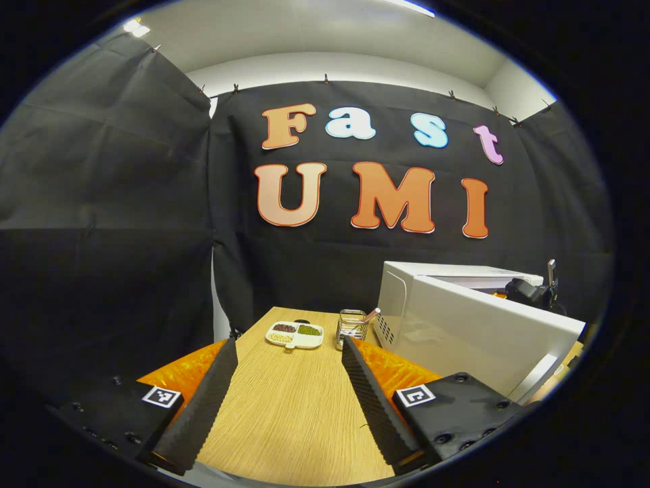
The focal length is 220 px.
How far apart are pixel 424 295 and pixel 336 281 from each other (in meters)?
0.549

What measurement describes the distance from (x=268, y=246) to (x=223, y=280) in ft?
0.999

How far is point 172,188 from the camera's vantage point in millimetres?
639

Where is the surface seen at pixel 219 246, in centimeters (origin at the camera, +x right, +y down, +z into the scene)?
(-48.8, 1.2, 92.4)

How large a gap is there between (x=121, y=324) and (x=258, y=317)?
0.696 meters

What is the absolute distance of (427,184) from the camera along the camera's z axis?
2.832 ft

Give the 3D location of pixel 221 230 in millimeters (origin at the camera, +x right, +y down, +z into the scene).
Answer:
(-474, -76, 917)

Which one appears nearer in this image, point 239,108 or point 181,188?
point 181,188

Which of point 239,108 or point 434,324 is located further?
point 239,108

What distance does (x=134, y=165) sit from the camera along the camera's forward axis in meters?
0.436

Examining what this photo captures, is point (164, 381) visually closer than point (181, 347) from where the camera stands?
Yes

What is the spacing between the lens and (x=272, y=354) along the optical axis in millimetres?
463

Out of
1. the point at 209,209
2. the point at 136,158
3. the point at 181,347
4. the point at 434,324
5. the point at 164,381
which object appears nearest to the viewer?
the point at 164,381

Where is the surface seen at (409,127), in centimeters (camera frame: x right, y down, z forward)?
(45.0, -64.3, 87.1)

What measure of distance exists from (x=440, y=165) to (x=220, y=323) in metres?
1.414

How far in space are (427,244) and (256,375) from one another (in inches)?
32.76

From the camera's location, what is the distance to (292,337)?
55.8cm

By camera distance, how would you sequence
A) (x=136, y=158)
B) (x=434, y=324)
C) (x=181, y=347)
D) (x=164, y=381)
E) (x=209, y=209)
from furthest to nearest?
(x=209, y=209)
(x=181, y=347)
(x=136, y=158)
(x=434, y=324)
(x=164, y=381)

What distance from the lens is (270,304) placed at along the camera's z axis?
98.3 centimetres

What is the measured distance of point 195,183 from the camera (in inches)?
30.90

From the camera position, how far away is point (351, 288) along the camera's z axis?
0.913 meters

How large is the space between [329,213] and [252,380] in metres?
0.737

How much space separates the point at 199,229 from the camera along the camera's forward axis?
2.655ft
